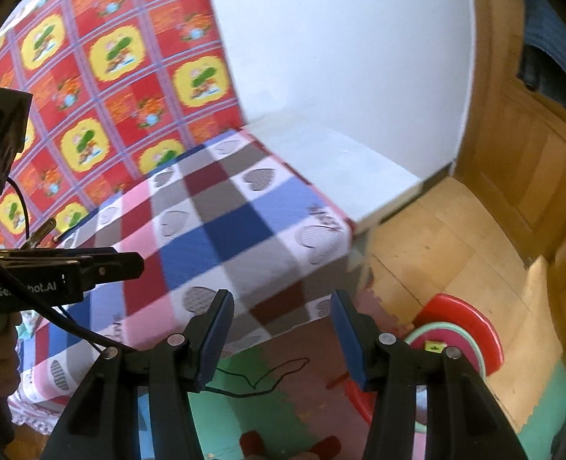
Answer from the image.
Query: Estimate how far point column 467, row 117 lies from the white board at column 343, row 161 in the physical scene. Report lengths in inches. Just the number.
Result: 55.1
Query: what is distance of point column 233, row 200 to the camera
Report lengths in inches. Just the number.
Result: 13.2
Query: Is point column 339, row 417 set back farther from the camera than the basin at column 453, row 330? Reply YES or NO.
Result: YES.
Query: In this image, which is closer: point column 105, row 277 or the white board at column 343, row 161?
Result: point column 105, row 277
